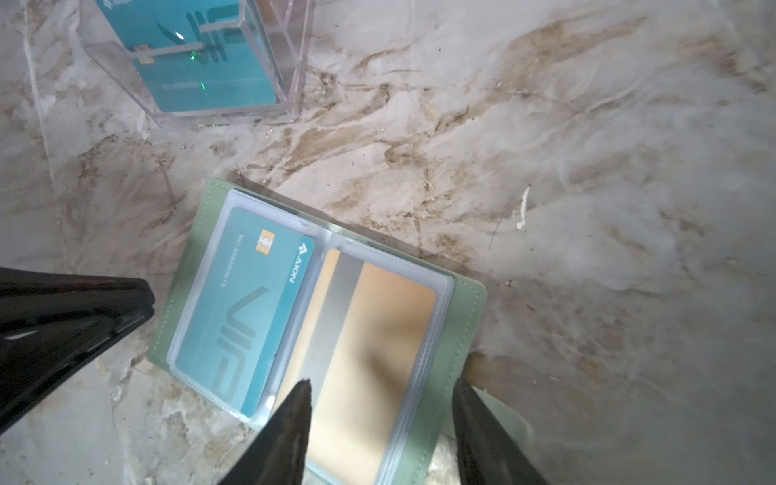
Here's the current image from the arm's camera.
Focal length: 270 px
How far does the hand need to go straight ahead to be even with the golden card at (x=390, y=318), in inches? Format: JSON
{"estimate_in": 1.2}
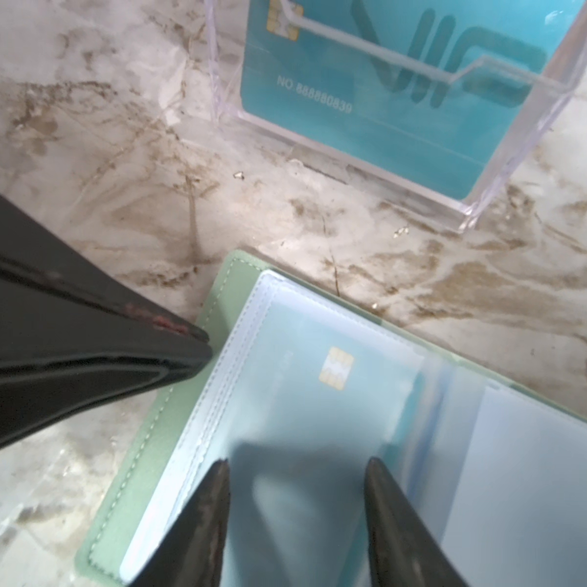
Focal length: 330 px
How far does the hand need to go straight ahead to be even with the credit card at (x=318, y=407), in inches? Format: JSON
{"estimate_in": 0.6}
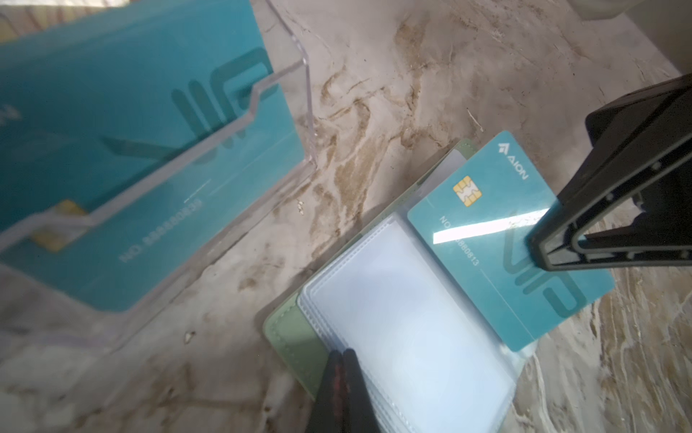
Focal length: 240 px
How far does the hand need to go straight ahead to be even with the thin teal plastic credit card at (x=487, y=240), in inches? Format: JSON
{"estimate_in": 1.3}
